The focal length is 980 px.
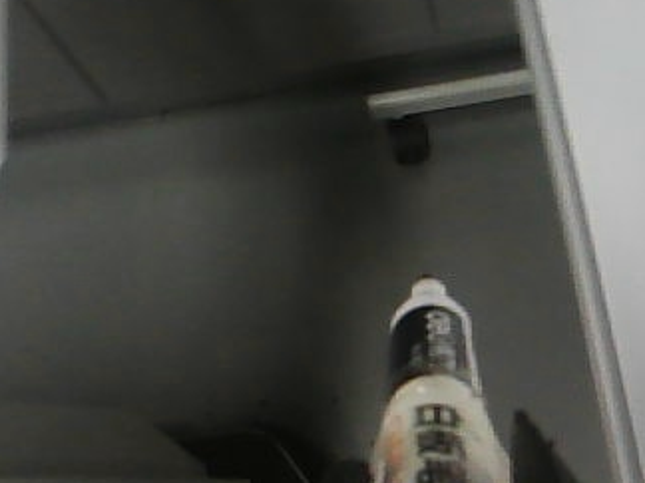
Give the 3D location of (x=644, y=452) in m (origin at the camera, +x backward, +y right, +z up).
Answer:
(-0.387, 0.130, -0.086)

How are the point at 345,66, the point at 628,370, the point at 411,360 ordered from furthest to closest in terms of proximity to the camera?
the point at 345,66 > the point at 628,370 > the point at 411,360

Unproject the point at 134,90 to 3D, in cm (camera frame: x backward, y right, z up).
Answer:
(-128.6, -23.5, 19.1)

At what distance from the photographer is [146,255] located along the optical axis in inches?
50.84

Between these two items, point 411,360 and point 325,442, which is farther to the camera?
point 325,442

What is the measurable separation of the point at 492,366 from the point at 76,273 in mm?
549

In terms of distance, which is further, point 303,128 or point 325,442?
point 303,128

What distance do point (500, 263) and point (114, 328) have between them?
0.49 metres

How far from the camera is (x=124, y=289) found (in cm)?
127.9

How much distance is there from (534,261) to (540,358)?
123mm

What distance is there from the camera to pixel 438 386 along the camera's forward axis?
13.8 centimetres

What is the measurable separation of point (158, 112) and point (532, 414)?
0.63 m

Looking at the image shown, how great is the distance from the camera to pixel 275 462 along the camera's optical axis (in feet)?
3.30

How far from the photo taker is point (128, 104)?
51.92 inches

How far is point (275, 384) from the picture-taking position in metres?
1.19

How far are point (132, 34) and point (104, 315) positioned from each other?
13.83 inches

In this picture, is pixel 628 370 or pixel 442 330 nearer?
pixel 442 330

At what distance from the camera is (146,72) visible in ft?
4.09

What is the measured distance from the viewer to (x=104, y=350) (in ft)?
4.12

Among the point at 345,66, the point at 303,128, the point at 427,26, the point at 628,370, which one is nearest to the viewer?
the point at 628,370

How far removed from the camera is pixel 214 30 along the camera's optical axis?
3.785 feet

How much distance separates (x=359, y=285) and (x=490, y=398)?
217 mm

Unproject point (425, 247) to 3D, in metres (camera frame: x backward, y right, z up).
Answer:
(-1.212, 0.127, -0.007)
